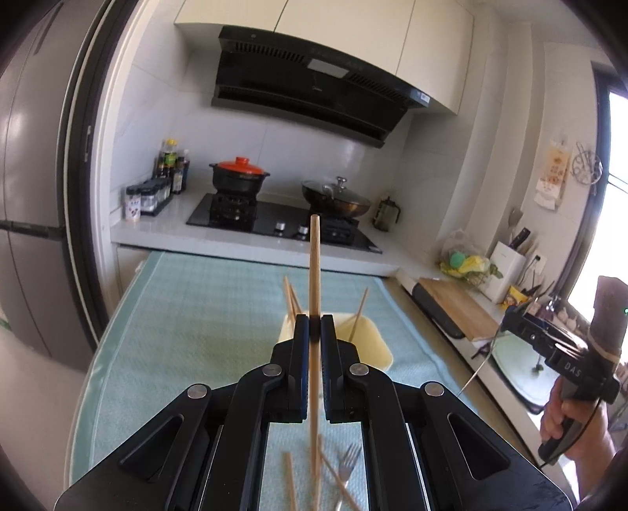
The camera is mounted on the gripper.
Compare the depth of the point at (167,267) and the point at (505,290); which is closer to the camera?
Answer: the point at (167,267)
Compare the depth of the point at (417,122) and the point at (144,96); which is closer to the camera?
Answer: the point at (144,96)
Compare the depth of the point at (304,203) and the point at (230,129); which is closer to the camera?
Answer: the point at (230,129)
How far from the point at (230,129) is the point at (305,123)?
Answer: 361 mm
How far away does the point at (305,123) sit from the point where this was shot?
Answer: 1000 mm
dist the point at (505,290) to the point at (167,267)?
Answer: 1266 mm
